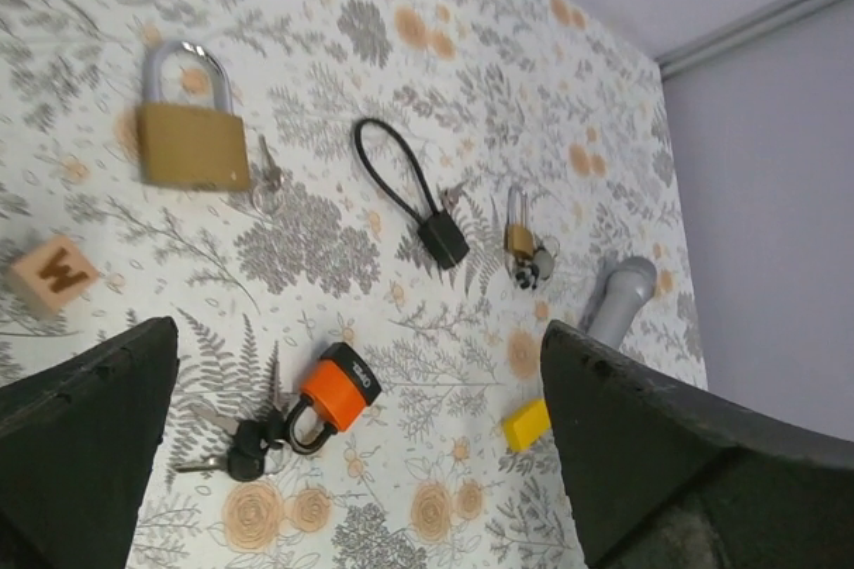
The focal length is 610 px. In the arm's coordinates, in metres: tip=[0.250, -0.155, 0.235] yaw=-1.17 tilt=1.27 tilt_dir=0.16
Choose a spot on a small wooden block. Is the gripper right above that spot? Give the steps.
Small wooden block: at (51, 276)
Where the gripper would land: (91, 394)
Offset right in the image ≈ -0.034 m
Offset up in the image ≈ 0.051 m
Image right, in the arm's axes = (cos(yaw), sin(yaw)) = (cos(-1.17), sin(-1.17)) = (0.390, -0.921)
Image up, in the arm's axes = (-sin(yaw), cos(yaw)) = (0.921, 0.390)
Move = offset right × image right + offset up × image up = -0.034 × (0.390, -0.921) + 0.051 × (0.921, 0.390) = (0.034, 0.051) m
New position = tip + move = (0.250, -0.155) + (0.034, 0.051) = (0.284, -0.104) m
Distance to move = √(0.034² + 0.051²) = 0.061 m
Lined up (within 0.02 m)? 0.061 ≥ 0.02, so no
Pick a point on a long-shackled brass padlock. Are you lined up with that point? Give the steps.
Long-shackled brass padlock: at (192, 135)
Where the gripper would land: (91, 394)
Offset right in the image ≈ 0.033 m
Offset up in the image ≈ 0.157 m
Image right, in the arm's axes = (cos(yaw), sin(yaw)) = (cos(-1.17), sin(-1.17)) = (0.390, -0.921)
Image up, in the arm's axes = (-sin(yaw), cos(yaw)) = (0.921, 0.390)
Move = offset right × image right + offset up × image up = 0.033 × (0.390, -0.921) + 0.157 × (0.921, 0.390) = (0.157, 0.031) m
New position = tip + move = (0.250, -0.155) + (0.157, 0.031) = (0.407, -0.124) m
Distance to move = √(0.157² + 0.031²) = 0.160 m
Lined up (within 0.02 m)? 0.160 ≥ 0.02, so no
